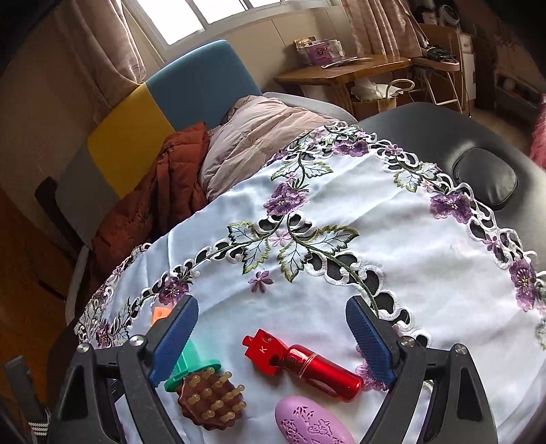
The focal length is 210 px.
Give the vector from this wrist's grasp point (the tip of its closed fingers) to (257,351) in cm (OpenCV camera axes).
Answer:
(-1.4, 6.7, 4.3)

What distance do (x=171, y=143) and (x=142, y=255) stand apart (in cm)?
37.6

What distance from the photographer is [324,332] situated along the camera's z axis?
0.17 metres

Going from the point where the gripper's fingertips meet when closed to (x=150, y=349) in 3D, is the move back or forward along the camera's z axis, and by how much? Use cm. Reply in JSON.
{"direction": "back", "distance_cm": 6.5}

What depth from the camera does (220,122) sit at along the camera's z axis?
707 mm

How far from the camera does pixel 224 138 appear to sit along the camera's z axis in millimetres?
510

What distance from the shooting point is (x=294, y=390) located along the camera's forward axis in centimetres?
15.0

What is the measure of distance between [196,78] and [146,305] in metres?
0.79

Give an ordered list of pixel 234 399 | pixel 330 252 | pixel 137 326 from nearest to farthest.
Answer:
1. pixel 234 399
2. pixel 330 252
3. pixel 137 326

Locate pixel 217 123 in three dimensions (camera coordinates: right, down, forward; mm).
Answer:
(-208, -447, 705)

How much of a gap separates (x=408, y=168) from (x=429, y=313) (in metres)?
0.20

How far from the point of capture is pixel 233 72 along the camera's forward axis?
61.5 centimetres

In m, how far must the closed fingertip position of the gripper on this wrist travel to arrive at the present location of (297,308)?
0.08

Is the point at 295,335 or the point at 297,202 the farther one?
the point at 297,202

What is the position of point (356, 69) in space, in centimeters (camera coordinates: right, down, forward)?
(31.1, -62.3, 53.5)

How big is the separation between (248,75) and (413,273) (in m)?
0.86

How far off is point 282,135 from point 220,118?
1.420 feet

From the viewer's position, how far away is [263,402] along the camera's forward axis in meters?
0.15

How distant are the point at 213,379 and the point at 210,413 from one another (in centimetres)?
3.7

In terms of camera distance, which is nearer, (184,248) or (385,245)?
(385,245)

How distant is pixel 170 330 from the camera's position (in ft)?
0.26

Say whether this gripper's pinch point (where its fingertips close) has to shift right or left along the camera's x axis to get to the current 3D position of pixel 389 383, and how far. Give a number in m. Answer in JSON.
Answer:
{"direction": "right", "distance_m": 0.042}

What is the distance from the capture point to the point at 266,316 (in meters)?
0.20

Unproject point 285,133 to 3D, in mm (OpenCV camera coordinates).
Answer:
(30, -227, 413)

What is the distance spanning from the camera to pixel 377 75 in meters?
0.64

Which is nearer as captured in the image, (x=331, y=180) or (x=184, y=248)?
(x=331, y=180)

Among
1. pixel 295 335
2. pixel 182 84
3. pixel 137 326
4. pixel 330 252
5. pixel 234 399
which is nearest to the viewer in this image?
pixel 234 399
